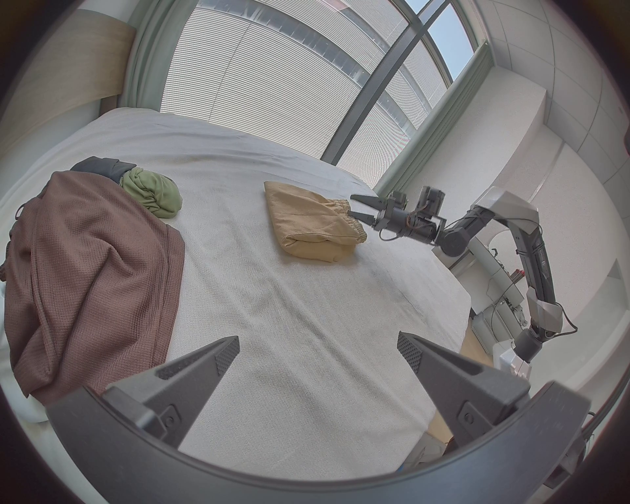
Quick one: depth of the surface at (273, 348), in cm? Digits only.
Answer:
18.9
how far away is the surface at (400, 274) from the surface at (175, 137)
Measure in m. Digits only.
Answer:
0.899
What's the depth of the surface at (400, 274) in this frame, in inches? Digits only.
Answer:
19.7
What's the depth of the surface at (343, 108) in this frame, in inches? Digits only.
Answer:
45.5
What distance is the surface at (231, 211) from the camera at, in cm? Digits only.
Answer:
32.0
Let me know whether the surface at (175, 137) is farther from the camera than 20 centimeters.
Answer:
Yes
